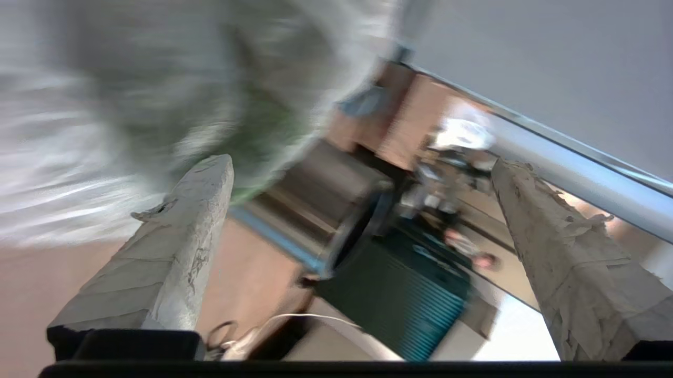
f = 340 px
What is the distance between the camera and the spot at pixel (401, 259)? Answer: 4.6 ft
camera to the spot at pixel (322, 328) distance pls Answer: 6.1 ft
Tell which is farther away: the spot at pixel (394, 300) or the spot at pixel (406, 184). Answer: The spot at pixel (394, 300)
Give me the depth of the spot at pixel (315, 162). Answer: 1.8 ft
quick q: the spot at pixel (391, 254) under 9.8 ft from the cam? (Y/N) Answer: Y
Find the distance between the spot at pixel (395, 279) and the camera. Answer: 4.6 ft
